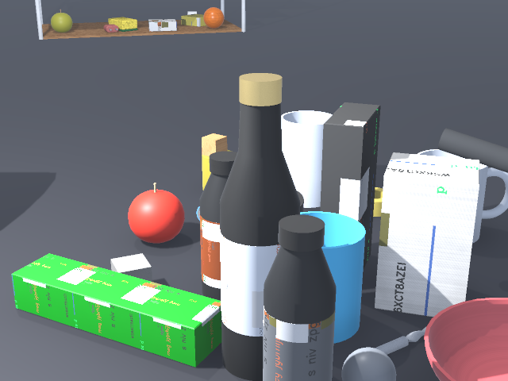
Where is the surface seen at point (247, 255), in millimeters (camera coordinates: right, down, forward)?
(-5, 47, 513)

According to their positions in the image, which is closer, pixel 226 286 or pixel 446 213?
pixel 226 286

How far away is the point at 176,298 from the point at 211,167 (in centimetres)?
12.0

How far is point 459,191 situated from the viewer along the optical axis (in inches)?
23.33

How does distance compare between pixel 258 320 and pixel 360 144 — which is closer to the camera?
pixel 258 320

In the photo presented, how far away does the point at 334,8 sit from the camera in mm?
2898

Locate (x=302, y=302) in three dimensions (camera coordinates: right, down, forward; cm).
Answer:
(3.1, 7.2, 45.4)

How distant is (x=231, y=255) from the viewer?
0.521m

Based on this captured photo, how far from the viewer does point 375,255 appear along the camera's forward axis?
0.758 metres

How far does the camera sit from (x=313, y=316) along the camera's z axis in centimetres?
45.9

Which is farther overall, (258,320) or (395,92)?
(395,92)

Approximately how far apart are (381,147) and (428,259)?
1.696 ft

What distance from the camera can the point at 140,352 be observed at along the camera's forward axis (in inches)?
23.09

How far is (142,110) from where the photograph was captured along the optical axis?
1331mm

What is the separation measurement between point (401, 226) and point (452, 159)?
0.085 metres

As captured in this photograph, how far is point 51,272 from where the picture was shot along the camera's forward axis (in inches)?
25.21

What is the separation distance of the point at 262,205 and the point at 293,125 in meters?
0.364
